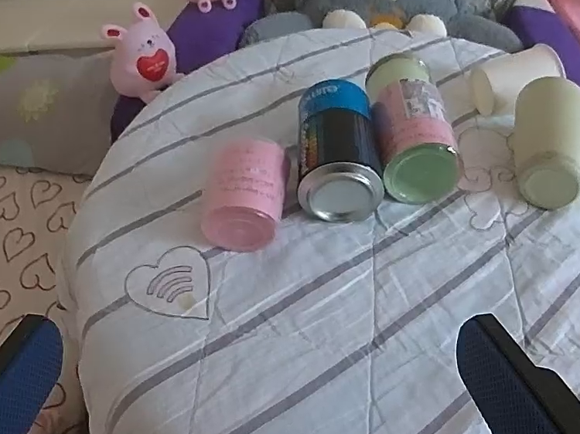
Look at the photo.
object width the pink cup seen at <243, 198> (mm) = 56
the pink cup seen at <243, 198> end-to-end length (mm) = 83
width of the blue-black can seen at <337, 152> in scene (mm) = 58
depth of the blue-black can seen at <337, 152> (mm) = 339
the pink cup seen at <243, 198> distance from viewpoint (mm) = 326
